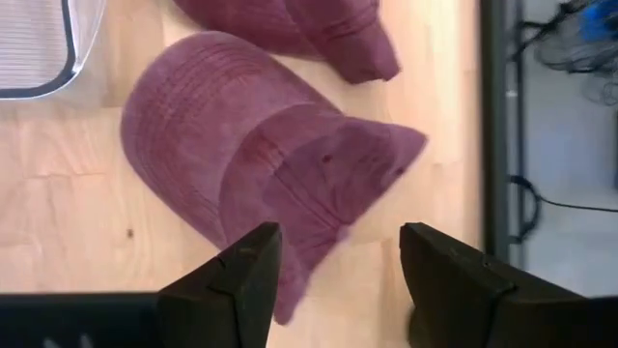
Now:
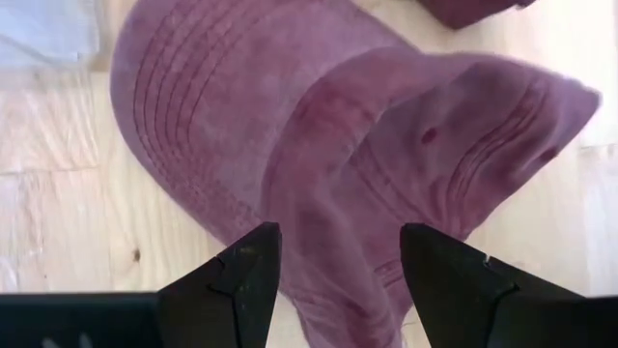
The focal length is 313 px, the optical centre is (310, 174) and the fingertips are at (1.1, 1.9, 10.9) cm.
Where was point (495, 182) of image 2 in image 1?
[372, 187]
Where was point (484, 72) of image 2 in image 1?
[351, 127]
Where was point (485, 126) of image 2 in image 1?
[356, 155]
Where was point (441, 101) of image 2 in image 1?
[330, 140]
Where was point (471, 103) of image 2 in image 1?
[348, 143]
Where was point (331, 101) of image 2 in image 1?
[261, 143]
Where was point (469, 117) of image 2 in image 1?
[348, 149]
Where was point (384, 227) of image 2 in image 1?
[300, 216]
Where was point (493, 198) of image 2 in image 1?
[371, 197]
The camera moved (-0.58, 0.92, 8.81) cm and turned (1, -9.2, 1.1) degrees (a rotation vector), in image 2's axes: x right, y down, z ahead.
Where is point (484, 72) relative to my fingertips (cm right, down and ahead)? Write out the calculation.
Same point in image 1: (351, 127)
Lens distortion: small
Corrected for the turn = (351, 127) rotated by (-1, 9.2, -1.1) degrees = (403, 130)
Parallax in x = 403 - 484 = -81 px
Pixels from centre = 403 - 310 = 93 px
Depth = (focal length * move right - pixels from centre * move ahead) / parallax = (313 * (-0.58) - 93 * 8.81) / (-81) = (-181.54 - 819.33) / (-81) = -1000.87 / (-81) = 12.4 cm
Right of the camera = (x - centre x) * depth / focal length = (484 - 310) * 12.4 / 313 = 6.9 cm
Down from the camera = (y - centre y) * depth / focal length = (72 - 174) * 12.4 / 313 = -4.0 cm
From the fingertips = (right, down, depth) - fingertips = (6.9, -4.0, 12.4) - (1.1, 1.9, 10.9) = (5.8, -5.9, 1.5) cm
Would closing now pinch that exact spot? no
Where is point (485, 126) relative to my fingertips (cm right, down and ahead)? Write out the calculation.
Same point in image 1: (356, 155)
Lens distortion: small
Corrected for the turn = (356, 155) rotated by (-1, 9.2, -1.1) degrees = (409, 158)
Parallax in x = 409 - 485 = -76 px
Pixels from centre = 409 - 310 = 99 px
Depth = (focal length * move right - pixels from centre * move ahead) / parallax = (313 * (-0.58) - 99 * 8.81) / (-76) = (-181.54 - 872.19) / (-76) = -1053.73 / (-76) = 13.9 cm
Right of the camera = (x - centre x) * depth / focal length = (485 - 310) * 13.9 / 313 = 7.8 cm
Down from the camera = (y - centre y) * depth / focal length = (126 - 174) * 13.9 / 313 = -2.1 cm
From the fingertips = (right, down, depth) - fingertips = (7.8, -2.1, 13.9) - (1.1, 1.9, 10.9) = (6.7, -4.0, 3.0) cm
Would closing now pinch that exact spot? no
